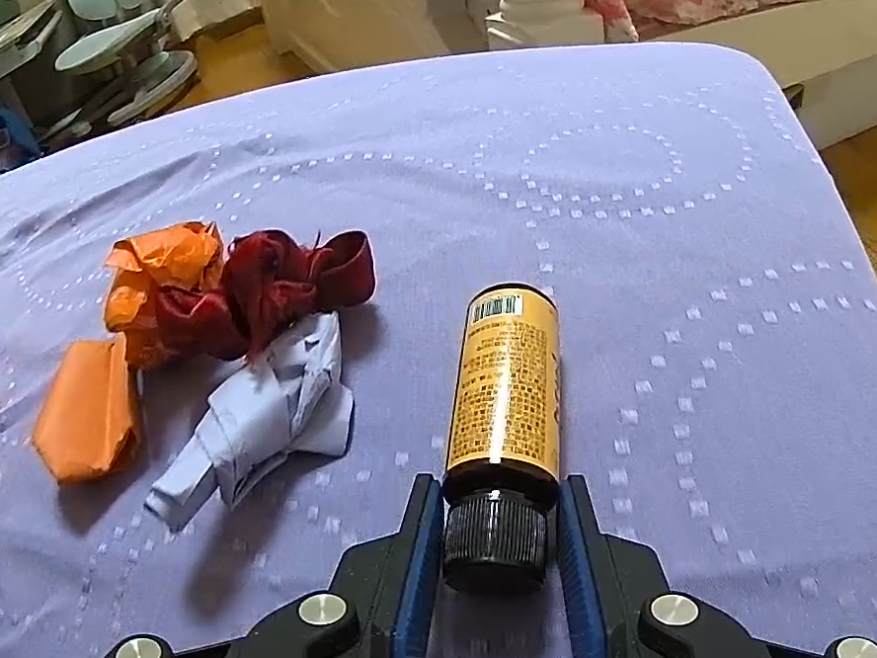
Let's figure out how wide the small brown bottle is. No need to be exact. Tell me briefly.

The width of the small brown bottle is 2 centimetres.

Quick one: depth of the small brown bottle? No need to be exact. Answer in a sentence.

The scene depth at the small brown bottle is 11 centimetres.

